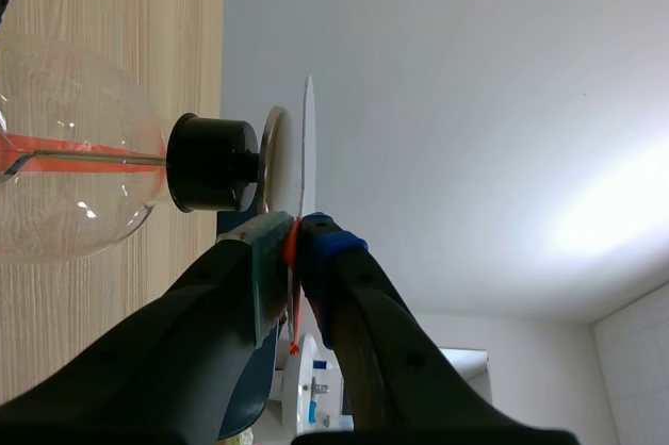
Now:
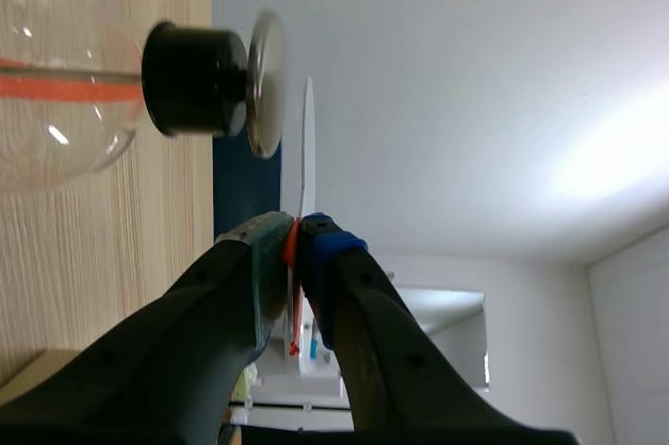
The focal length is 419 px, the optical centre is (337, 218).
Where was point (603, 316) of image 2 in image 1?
[612, 376]
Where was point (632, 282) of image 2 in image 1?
[638, 340]
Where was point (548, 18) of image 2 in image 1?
[533, 86]
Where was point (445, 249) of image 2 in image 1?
[447, 307]
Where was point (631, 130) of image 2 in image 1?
[621, 188]
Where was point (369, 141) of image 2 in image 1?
[367, 200]
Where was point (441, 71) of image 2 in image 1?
[436, 135]
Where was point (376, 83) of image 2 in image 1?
[374, 146]
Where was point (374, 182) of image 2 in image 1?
[373, 240]
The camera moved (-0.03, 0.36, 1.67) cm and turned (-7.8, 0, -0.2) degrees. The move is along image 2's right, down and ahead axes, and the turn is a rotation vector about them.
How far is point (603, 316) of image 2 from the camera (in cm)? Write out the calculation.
In image 1: (612, 376)
Lens distortion: small
With the camera's turn undone = (612, 376) rotated by (7.8, 0, 0.2) degrees = (600, 315)
Shift in x = 600 - 603 = -3 px, too small to triangulate
Estimated depth: about 237.6 cm
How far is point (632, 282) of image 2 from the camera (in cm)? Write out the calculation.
In image 1: (638, 340)
Lens distortion: small
With the camera's turn undone = (638, 340) rotated by (7.8, 0, 0.2) degrees = (629, 281)
Shift in x = 629 - 632 = -3 px, too small to triangulate
Estimated depth: about 217.2 cm
